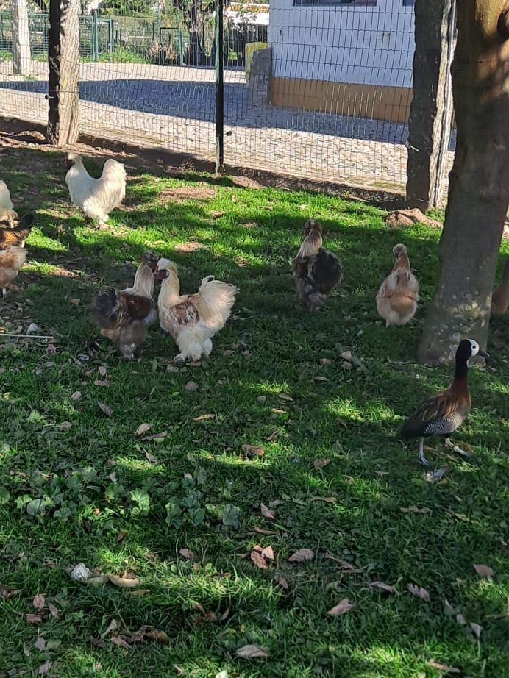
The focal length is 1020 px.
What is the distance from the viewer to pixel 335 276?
6768mm

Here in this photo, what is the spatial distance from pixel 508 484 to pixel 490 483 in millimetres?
79

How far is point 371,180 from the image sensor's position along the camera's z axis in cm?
1136

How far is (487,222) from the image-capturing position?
5.80 m

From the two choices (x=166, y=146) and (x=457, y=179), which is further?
(x=166, y=146)

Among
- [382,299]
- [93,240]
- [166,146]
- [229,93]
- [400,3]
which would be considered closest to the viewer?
[382,299]

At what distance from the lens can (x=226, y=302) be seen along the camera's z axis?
233 inches

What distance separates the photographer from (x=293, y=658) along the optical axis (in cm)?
354

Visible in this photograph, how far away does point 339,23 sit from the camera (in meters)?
18.8

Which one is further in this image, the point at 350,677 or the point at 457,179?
the point at 457,179

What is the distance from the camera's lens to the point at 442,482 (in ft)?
15.6

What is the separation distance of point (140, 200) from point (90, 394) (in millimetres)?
4563

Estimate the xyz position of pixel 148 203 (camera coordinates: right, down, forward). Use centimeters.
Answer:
(-101, -127, 970)

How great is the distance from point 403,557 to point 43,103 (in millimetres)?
15923

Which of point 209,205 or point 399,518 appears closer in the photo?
point 399,518

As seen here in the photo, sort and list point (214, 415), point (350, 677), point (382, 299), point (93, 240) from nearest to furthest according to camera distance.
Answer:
1. point (350, 677)
2. point (214, 415)
3. point (382, 299)
4. point (93, 240)

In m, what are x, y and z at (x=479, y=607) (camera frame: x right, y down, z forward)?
(0.85, 1.02, 3.88)

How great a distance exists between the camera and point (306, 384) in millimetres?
5760

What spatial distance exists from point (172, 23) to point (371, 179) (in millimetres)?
21744

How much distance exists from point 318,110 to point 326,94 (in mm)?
357

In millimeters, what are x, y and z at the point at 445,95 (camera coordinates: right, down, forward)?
(1658, -2124, 9295)

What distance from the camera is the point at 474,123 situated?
563cm

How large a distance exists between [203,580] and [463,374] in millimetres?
1721
